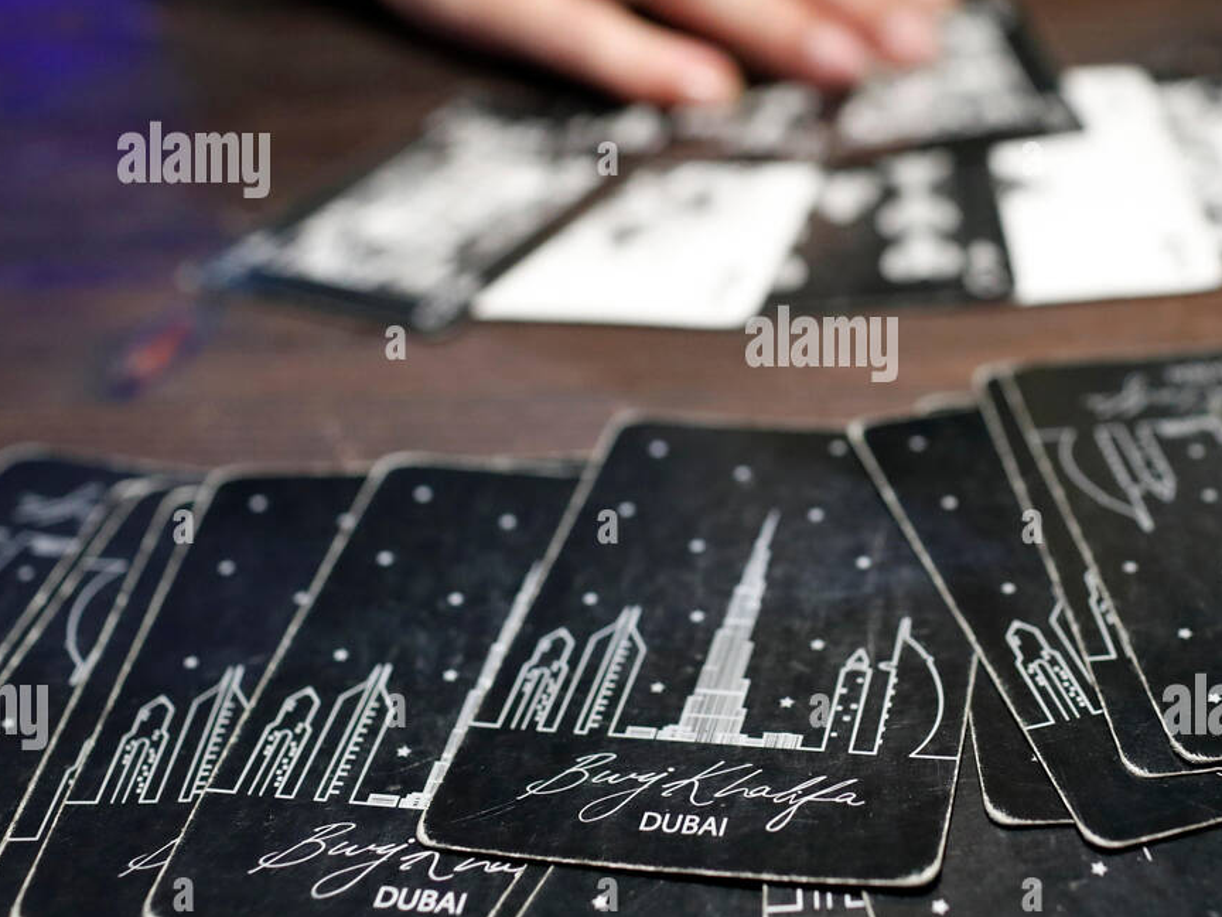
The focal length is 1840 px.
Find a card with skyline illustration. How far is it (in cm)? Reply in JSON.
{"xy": [719, 675], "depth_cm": 23.2}
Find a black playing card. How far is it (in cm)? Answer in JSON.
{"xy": [1052, 646], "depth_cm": 23.1}
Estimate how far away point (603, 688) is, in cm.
23.0
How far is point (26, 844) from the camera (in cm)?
21.6
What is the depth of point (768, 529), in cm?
25.3
